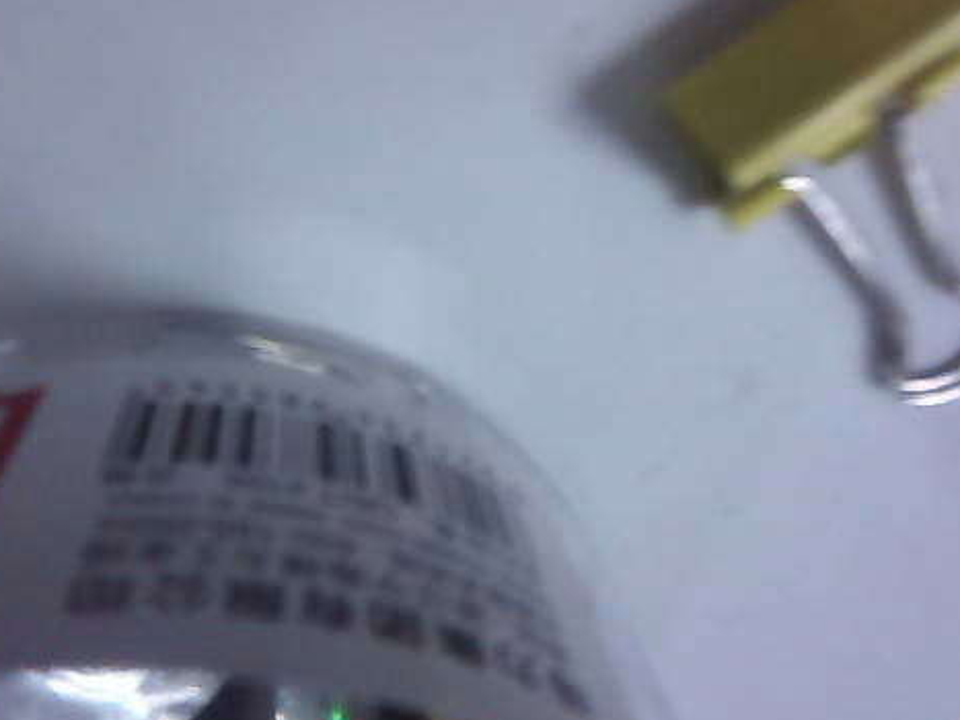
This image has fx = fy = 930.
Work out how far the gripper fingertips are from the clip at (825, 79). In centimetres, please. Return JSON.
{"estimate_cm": 7.3}

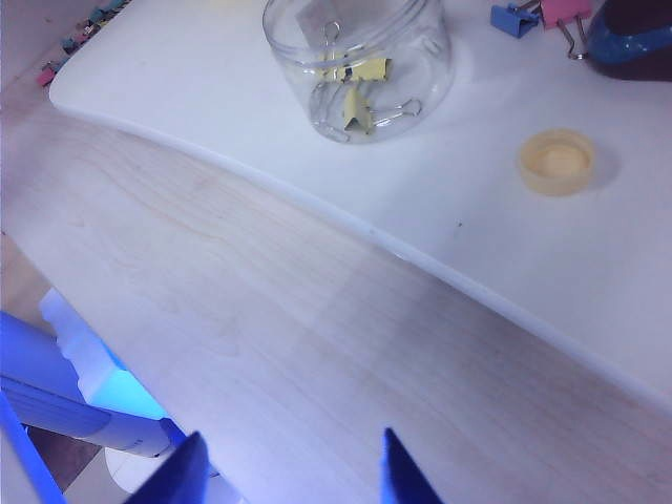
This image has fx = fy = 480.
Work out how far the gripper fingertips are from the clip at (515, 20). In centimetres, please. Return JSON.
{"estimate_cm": 28.2}

